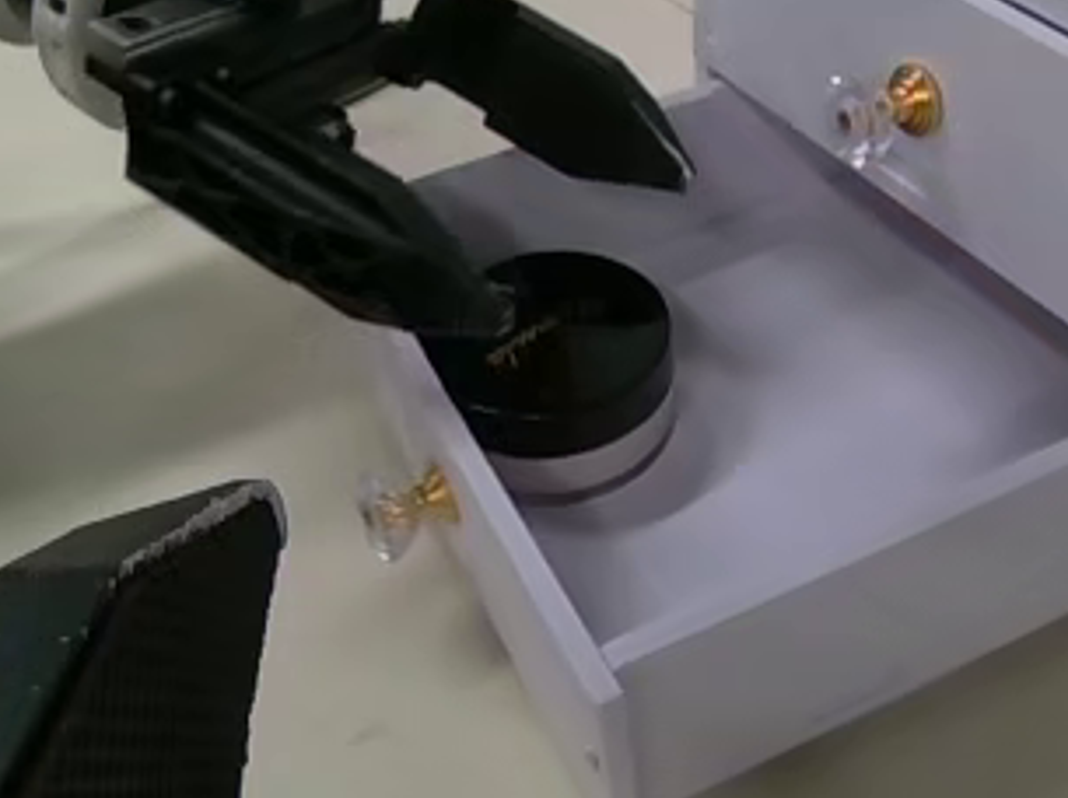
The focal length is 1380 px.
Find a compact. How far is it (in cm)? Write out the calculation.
Location: (569, 400)
Endpoints: (504, 264), (636, 471)
Size in the image = √((636 − 504)² + (471 − 264)²) = 246 px
Actual size ≈ 5.3 cm
Distance from the camera = focal length × actual size / size in the image = 1380 × 5.3 / 246 = 29.7 cm
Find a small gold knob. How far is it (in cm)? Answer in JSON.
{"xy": [397, 512], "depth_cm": 26.3}
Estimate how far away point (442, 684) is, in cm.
27.2
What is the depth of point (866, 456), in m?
0.296
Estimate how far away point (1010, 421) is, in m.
0.296
